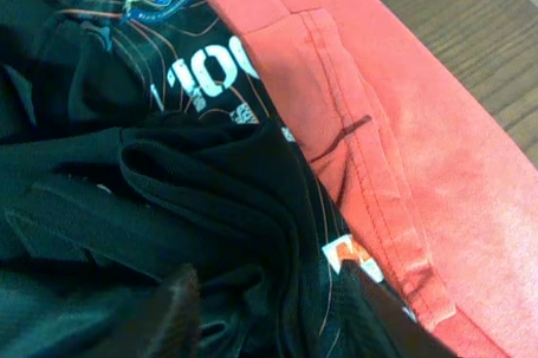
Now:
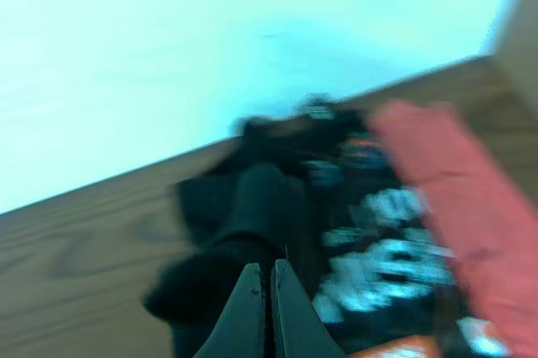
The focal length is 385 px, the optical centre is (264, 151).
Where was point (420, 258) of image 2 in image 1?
hidden
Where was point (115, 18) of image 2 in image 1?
out of view
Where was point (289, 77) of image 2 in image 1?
out of view
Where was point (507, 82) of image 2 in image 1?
out of view
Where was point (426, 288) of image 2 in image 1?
hidden
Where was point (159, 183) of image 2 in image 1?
out of view
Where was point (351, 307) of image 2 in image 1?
hidden
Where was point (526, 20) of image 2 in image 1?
out of view
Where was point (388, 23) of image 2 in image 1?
out of view
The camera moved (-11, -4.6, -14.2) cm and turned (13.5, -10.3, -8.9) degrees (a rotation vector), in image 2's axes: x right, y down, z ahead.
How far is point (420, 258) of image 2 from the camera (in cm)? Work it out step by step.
Same point in image 1: hidden, so can't triangulate
Estimated depth ≈ 34.4 cm
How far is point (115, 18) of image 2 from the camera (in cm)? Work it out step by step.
Same point in image 1: out of view, so can't triangulate
Estimated depth ≈ 28.8 cm
